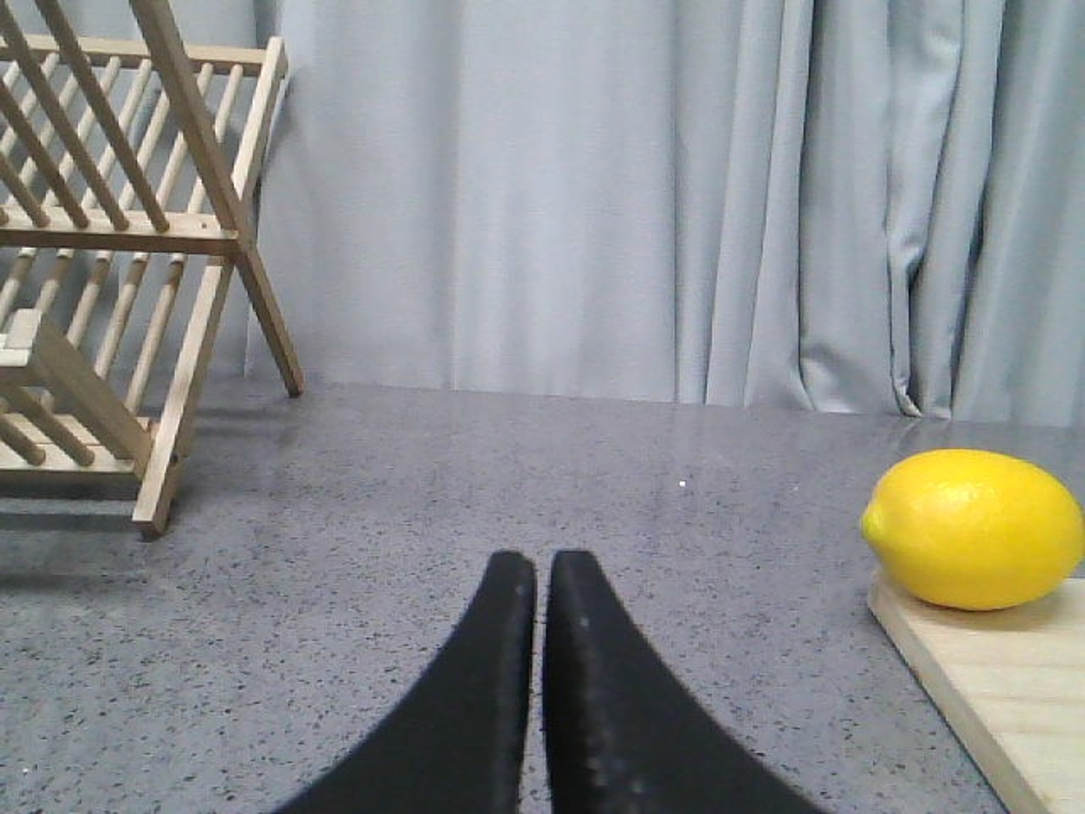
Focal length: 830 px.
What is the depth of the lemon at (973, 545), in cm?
32.9
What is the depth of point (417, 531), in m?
0.444
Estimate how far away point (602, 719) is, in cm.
7.1
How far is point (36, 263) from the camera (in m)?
0.515
